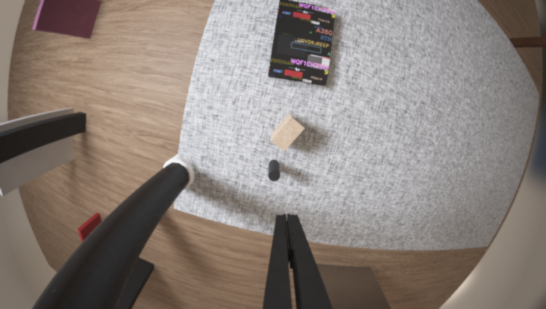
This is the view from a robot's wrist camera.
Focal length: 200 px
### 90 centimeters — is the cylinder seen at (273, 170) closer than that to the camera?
Yes.

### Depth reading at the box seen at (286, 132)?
41.5 centimeters.

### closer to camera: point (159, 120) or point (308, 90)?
Point (308, 90).

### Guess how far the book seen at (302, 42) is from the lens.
40.5 centimeters.

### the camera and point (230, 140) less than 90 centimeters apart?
Yes.

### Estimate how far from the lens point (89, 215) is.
158.5 centimeters.

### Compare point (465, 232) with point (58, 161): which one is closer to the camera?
Point (465, 232).

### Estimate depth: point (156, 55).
117.2 centimeters.

